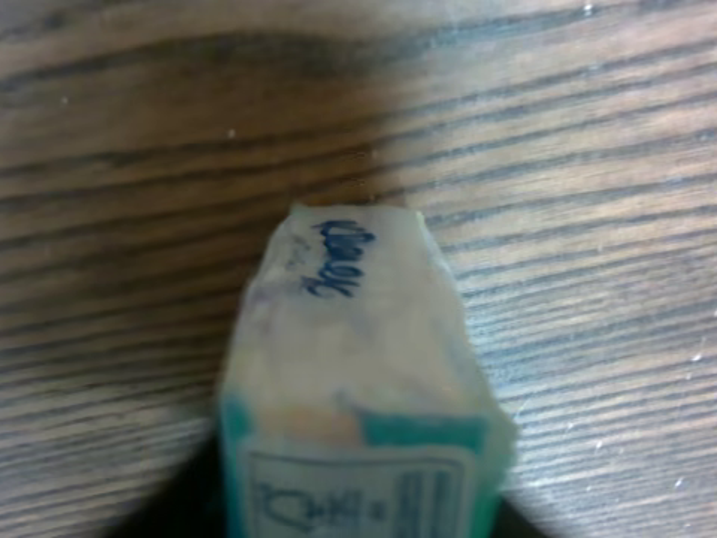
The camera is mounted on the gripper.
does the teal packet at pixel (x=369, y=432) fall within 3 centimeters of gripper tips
nope

